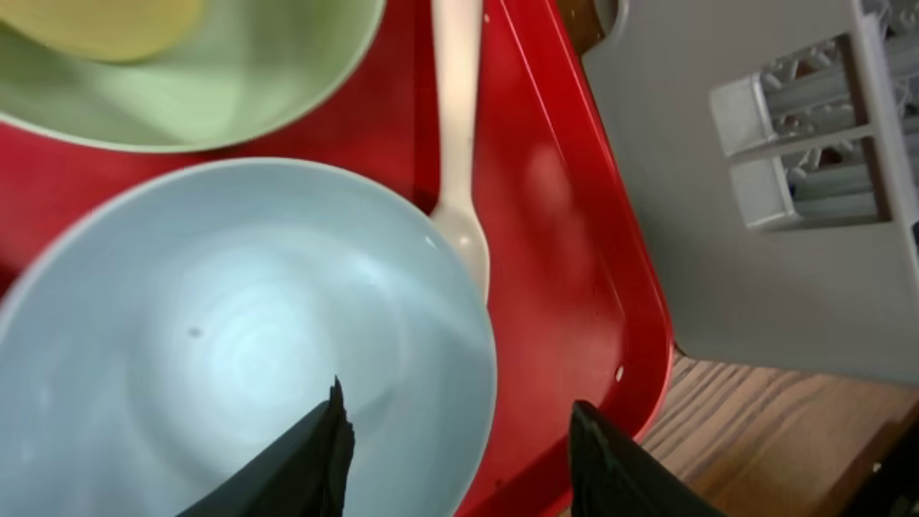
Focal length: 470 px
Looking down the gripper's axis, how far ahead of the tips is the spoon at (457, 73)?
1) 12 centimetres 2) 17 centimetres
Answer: 1
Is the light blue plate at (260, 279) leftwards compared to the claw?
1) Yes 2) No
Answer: 1
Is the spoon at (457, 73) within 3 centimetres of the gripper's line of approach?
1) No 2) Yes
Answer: 1
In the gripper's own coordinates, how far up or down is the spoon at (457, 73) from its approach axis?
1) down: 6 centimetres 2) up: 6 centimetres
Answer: 2
